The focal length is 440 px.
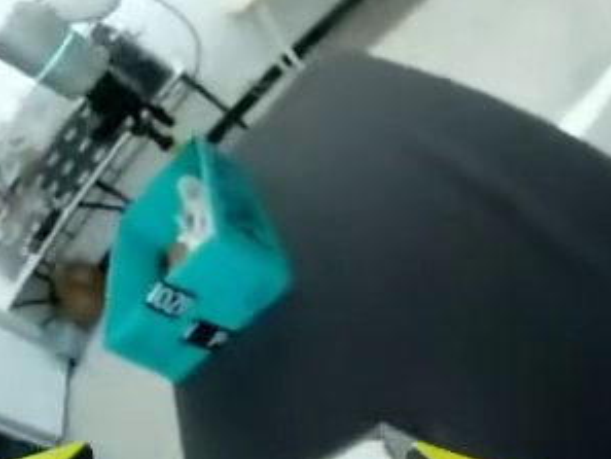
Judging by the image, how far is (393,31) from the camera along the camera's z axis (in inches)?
103.36

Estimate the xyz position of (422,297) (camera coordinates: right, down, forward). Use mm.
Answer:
(136, 75, 485)

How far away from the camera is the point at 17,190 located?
294.4 centimetres

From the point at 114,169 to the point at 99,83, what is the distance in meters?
2.887

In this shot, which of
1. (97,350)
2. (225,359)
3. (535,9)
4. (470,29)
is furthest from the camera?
(97,350)

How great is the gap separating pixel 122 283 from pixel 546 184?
2.411 feet

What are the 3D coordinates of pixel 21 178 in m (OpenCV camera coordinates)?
(-2.208, -0.480, 2.896)

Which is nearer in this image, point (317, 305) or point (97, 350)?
point (317, 305)

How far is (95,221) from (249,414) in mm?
3259

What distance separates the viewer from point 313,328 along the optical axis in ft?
1.877

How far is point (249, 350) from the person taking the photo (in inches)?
24.71

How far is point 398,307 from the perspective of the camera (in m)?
0.501

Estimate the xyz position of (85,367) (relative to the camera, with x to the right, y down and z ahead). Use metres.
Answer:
(-1.692, 1.038, 2.920)

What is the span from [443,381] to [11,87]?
3417 millimetres

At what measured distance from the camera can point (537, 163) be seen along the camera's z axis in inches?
18.73

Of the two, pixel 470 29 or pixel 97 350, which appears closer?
pixel 470 29

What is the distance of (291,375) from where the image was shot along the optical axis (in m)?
0.548

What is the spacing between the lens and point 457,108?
2.059 feet

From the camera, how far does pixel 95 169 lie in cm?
275.0

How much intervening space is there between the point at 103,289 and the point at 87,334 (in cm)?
40.7

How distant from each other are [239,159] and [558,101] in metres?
1.332

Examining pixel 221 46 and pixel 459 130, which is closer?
pixel 459 130

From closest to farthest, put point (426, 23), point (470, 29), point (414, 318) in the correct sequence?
point (414, 318), point (470, 29), point (426, 23)
